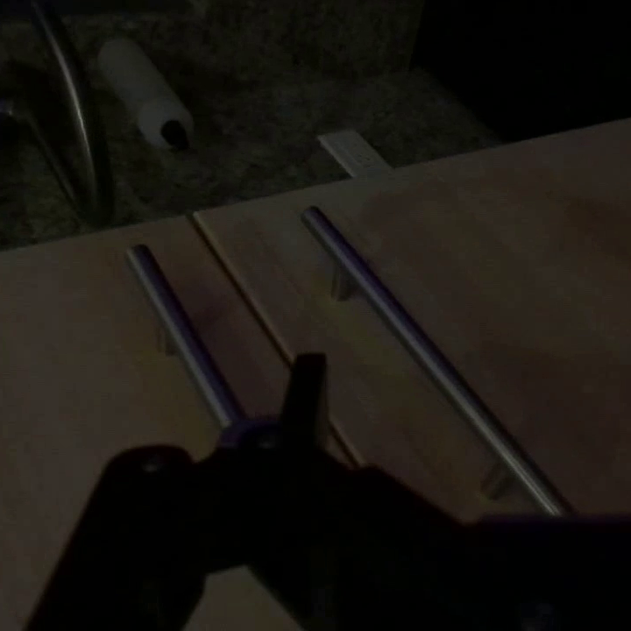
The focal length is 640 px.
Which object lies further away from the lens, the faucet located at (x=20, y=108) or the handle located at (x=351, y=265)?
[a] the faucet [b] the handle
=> a
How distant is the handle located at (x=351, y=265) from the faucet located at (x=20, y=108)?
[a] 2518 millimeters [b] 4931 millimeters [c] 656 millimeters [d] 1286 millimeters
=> c
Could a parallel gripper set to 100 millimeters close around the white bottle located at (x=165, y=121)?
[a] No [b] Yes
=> b
